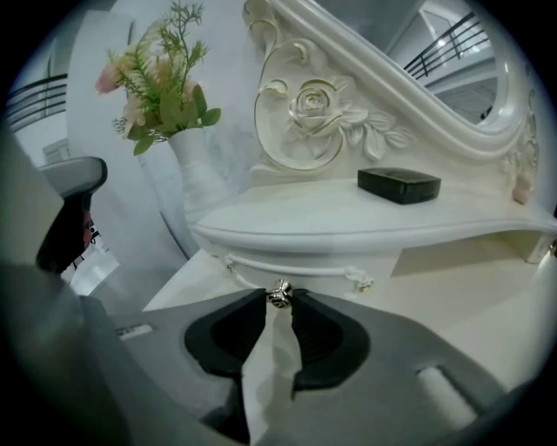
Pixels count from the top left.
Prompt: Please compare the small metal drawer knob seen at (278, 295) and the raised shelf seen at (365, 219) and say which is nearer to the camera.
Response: The raised shelf.

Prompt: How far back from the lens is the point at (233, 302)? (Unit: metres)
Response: 0.077 m.

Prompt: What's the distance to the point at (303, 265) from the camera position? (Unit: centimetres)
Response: 8.6 cm.

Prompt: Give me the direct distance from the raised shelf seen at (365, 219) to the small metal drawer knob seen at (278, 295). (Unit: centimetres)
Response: 8.8 cm.

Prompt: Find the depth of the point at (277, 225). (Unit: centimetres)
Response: 9.0 cm.

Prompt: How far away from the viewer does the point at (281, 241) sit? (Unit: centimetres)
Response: 7.8 cm.

